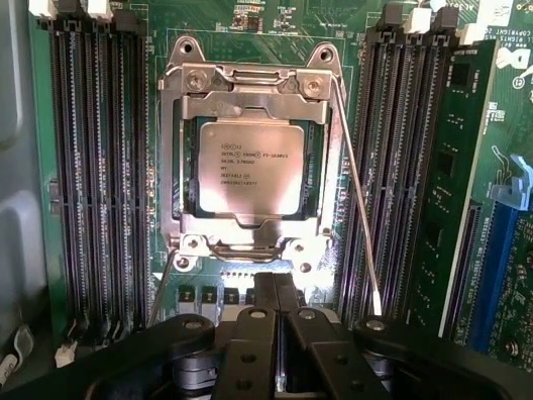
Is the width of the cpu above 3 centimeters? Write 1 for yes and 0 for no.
1
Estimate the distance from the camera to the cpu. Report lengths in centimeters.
16.5 centimeters
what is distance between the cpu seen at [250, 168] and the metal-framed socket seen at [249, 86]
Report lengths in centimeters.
3.3 centimeters
